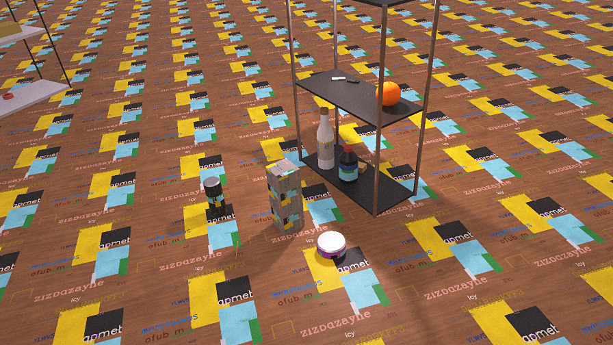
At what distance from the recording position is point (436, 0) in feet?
3.30

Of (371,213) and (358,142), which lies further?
(358,142)

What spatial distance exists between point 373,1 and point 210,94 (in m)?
1.34

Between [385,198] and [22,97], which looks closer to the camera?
[385,198]

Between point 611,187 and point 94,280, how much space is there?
1615mm

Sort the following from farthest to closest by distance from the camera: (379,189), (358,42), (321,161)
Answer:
(358,42) > (321,161) > (379,189)

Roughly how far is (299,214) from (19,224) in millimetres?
940

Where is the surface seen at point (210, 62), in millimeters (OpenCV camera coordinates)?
(-587, -670, 2507)

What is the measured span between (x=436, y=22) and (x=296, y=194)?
58.7 cm

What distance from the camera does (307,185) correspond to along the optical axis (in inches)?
56.65

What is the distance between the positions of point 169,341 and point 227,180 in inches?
25.24

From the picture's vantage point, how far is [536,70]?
6.960ft

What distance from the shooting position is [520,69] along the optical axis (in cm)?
214.8

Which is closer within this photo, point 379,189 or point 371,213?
point 371,213

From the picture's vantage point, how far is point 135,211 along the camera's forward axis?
1378mm

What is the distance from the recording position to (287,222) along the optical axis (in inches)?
48.01

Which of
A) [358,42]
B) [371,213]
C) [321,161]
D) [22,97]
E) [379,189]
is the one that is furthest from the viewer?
[358,42]

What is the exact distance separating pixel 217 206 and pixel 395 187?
589 millimetres

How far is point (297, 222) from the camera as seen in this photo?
1.24 m

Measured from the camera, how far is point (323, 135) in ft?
4.66

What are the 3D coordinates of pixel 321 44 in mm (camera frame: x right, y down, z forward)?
(95, -832, 2665)

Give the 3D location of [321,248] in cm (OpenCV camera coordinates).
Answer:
(4.1, 21.3, 114.5)

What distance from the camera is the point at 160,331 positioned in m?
1.00
